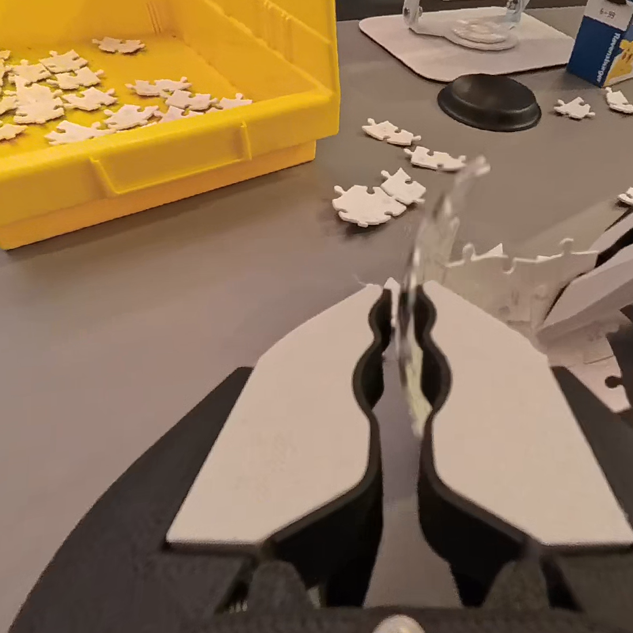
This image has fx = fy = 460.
Assess if point (41,545) is at a larger distance from the camera than point (315,335). (yes/no) yes
Tell which is farther away: the shell at (438,227) or the black dome stand at (489,101). Reply in plain English. the black dome stand
the camera and the yellow bin at (100,179) less than 0.16 m apart? (yes/no) no
